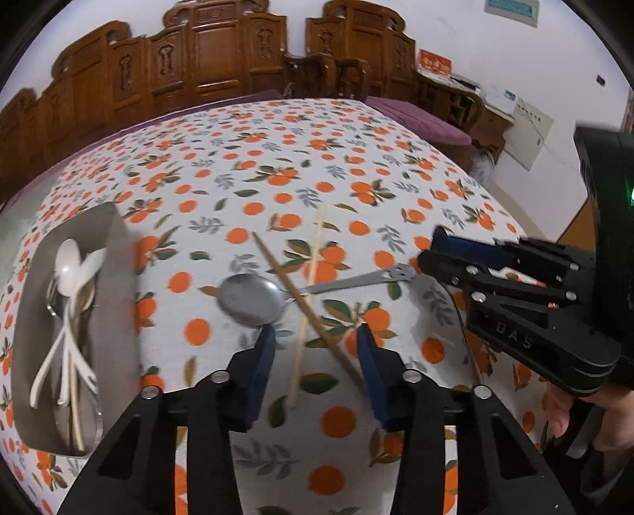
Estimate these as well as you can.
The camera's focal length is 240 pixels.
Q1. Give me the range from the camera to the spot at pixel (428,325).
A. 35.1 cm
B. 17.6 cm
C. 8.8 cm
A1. B.

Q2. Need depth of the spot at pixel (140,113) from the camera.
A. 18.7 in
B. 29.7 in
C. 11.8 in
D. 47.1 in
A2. B.

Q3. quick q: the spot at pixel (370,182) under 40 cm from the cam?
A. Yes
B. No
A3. A.

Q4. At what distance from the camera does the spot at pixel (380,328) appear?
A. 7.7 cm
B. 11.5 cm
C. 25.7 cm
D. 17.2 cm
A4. D.

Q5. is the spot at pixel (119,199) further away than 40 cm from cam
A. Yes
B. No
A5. B.

